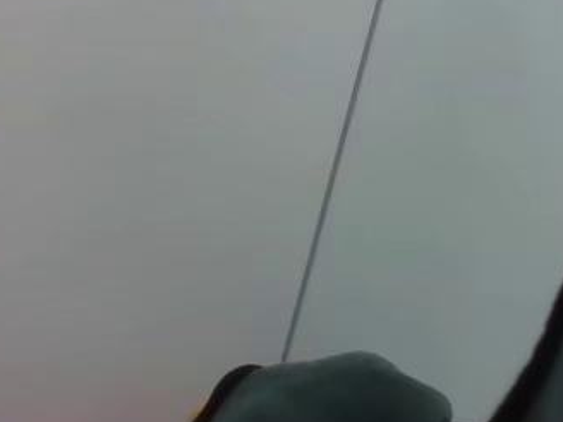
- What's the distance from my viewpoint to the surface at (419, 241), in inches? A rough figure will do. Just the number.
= 25
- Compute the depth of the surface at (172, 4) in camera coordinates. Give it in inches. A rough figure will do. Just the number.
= 20
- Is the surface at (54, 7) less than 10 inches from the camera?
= no
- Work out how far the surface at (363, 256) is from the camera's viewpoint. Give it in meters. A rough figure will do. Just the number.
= 0.60
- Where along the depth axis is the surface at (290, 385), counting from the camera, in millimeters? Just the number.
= 411
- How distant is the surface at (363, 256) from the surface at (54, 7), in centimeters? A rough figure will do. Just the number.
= 24
